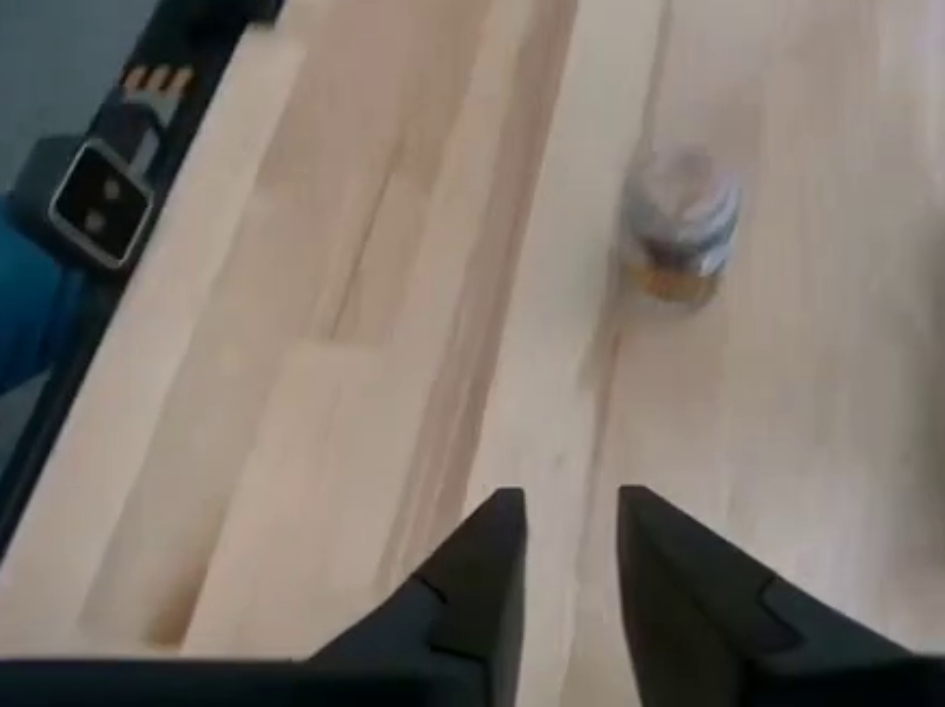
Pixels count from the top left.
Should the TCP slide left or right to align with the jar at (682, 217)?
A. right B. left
A
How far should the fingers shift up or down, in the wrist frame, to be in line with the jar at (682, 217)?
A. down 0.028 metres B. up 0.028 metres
B
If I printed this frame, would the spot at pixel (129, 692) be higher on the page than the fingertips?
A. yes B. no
B
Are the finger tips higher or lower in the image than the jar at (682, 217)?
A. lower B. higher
A
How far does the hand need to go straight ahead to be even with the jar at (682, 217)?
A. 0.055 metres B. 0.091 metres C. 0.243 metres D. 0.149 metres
D
